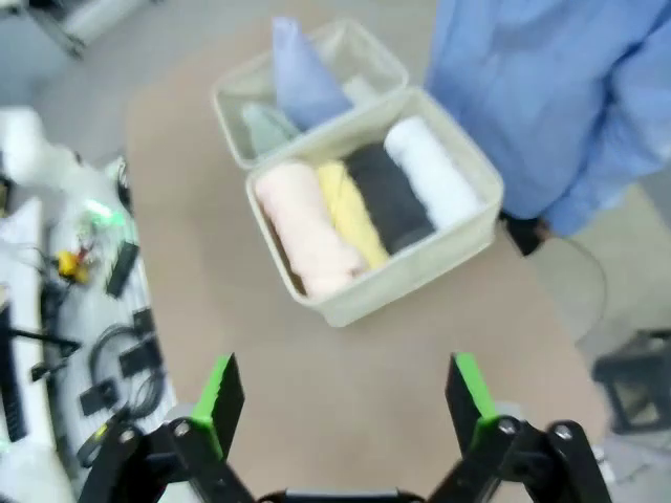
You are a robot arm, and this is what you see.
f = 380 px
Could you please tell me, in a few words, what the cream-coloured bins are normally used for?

Storing and organising household items

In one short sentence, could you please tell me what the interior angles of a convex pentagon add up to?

The interior angles of a convex pentagon add up to 540 degrees.

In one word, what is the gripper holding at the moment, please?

Nothing

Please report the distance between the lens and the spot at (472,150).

444 mm

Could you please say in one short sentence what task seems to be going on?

Cloths seem to be getting sorted into fabric bins on a table.

